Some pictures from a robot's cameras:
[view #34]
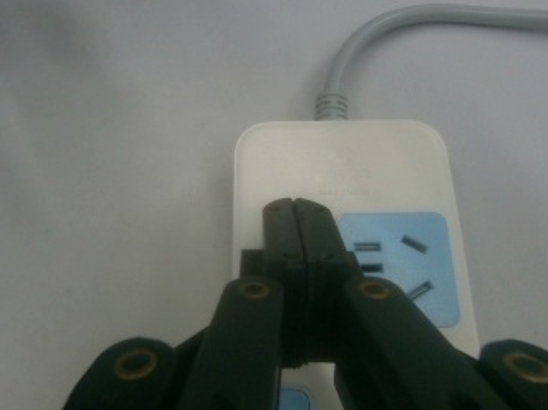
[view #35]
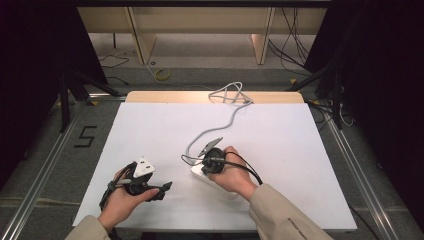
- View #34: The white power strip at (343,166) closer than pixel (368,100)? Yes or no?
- Yes.
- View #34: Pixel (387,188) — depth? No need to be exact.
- Roughly 12 cm from the viewpoint.
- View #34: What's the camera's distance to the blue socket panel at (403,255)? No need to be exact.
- Roughly 11 cm.
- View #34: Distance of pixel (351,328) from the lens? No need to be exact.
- Its depth is about 7 cm.
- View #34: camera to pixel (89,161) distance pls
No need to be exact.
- Estimated at 15 cm.
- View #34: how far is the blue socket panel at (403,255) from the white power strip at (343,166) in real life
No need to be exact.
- Around 3 cm.
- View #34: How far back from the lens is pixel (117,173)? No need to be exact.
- Roughly 15 cm.
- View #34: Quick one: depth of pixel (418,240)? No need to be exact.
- About 11 cm.
